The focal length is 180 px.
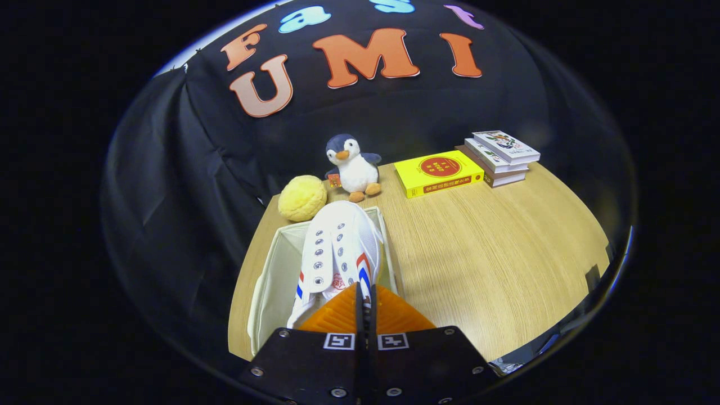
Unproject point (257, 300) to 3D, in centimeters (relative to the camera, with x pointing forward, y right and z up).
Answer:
(20.2, -15.6, -15.0)

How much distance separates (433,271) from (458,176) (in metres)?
0.339

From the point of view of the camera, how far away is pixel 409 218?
0.474m

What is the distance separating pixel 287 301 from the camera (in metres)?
0.257

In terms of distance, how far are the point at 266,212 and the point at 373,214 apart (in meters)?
0.612

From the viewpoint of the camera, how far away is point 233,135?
2.238 feet

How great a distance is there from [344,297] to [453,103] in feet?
2.803

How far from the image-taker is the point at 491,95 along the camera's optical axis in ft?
1.733

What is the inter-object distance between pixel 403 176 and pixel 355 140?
19.6 centimetres

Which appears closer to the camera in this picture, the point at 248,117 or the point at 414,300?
the point at 414,300

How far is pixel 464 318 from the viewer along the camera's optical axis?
0.233 m

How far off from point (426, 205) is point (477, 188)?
190 mm

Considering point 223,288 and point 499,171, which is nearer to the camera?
point 499,171

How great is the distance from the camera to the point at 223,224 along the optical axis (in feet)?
2.596

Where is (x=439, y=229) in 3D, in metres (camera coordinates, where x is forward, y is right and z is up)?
(0.418, 0.177, -0.053)

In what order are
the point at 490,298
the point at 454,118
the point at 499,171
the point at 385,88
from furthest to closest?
1. the point at 454,118
2. the point at 385,88
3. the point at 499,171
4. the point at 490,298

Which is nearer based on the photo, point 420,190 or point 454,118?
point 420,190

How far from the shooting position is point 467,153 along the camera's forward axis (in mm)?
590

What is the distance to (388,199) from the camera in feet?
1.824

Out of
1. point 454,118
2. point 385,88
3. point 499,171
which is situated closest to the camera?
point 499,171

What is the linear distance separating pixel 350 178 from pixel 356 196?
67 millimetres

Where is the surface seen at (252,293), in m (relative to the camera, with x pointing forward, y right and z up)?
(0.375, -0.303, -0.254)

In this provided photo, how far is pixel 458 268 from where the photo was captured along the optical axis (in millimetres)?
321
